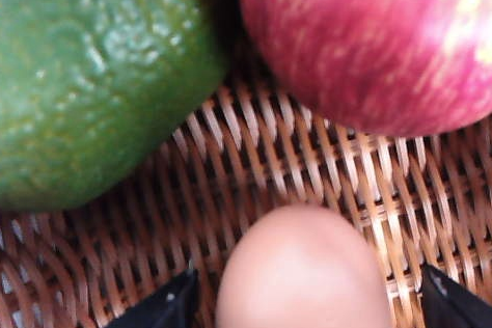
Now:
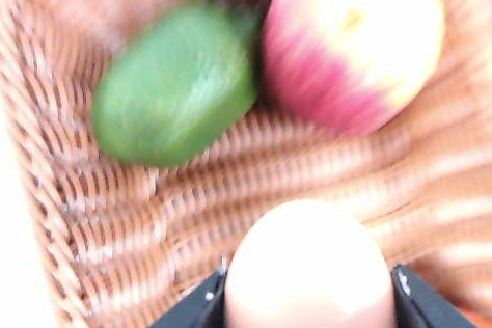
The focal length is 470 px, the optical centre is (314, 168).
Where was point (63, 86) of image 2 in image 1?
out of view
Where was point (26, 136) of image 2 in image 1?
out of view
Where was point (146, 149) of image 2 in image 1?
[0, 189]
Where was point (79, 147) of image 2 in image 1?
out of view
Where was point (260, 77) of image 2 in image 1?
[229, 30]
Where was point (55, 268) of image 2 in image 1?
out of view
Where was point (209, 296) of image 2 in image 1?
on the gripper
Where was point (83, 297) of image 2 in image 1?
out of view
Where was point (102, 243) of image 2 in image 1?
out of view
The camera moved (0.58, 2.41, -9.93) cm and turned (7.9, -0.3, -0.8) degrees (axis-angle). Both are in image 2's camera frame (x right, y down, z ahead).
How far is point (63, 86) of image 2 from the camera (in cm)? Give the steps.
In image 1: out of view, so can't triangulate
Estimated depth ≈ 20.3 cm
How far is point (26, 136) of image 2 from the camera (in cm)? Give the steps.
In image 1: out of view, so can't triangulate
Estimated depth ≈ 18.2 cm
